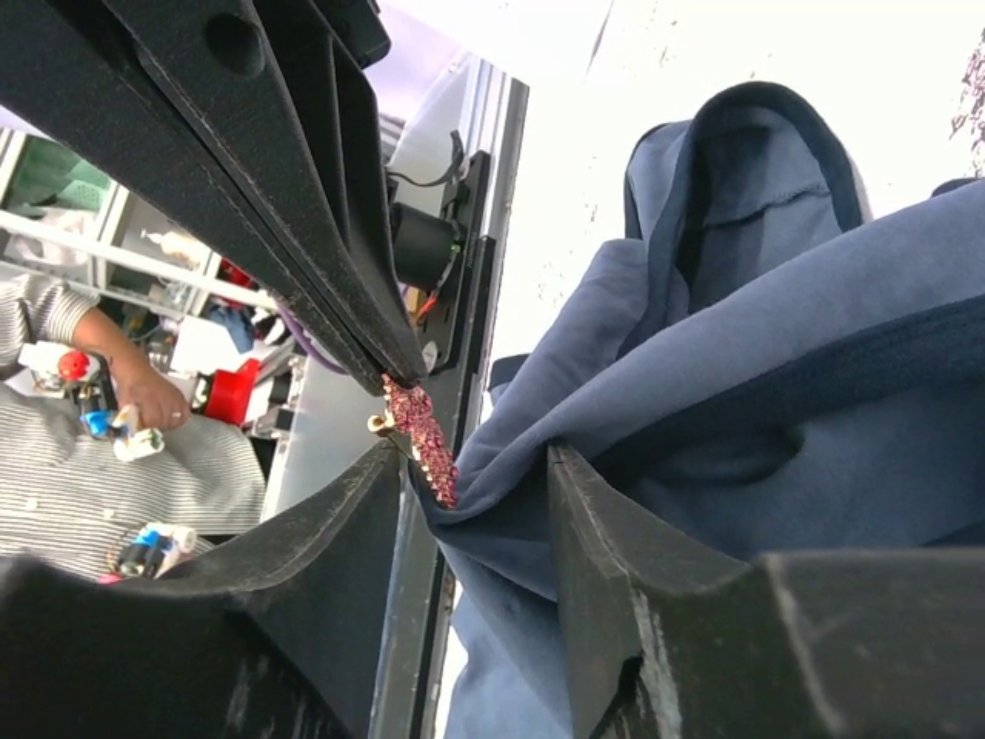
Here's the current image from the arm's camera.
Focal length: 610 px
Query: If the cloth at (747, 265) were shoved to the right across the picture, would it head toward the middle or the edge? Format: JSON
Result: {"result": "the edge"}
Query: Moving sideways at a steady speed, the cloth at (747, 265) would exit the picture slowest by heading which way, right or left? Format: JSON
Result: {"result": "left"}
